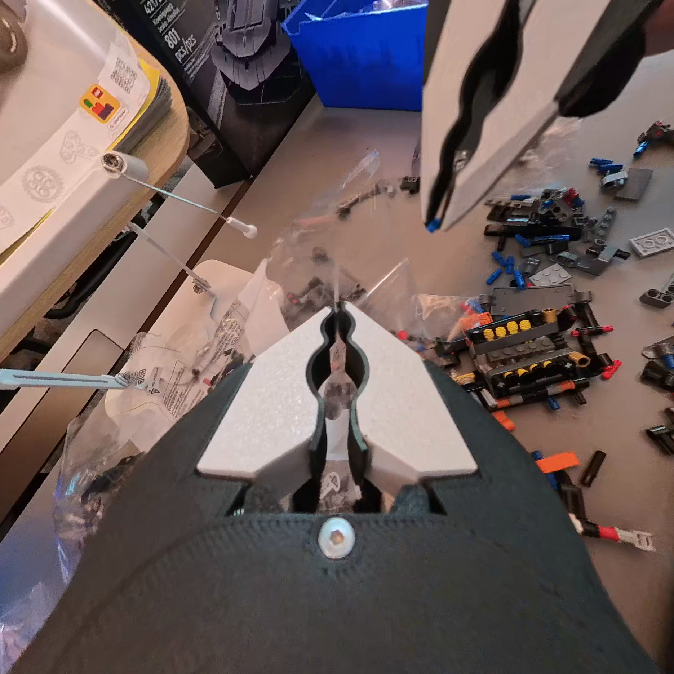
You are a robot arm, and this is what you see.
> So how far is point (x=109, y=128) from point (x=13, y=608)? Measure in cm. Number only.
44.7
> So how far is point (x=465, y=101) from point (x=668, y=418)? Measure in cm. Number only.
22.0
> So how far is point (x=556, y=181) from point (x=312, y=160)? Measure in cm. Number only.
29.2
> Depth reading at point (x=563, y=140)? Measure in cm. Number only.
27.5
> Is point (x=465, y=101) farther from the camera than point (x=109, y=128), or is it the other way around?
point (x=109, y=128)
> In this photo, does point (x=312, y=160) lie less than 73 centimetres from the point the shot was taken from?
Yep
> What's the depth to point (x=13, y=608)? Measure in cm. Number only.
28.9
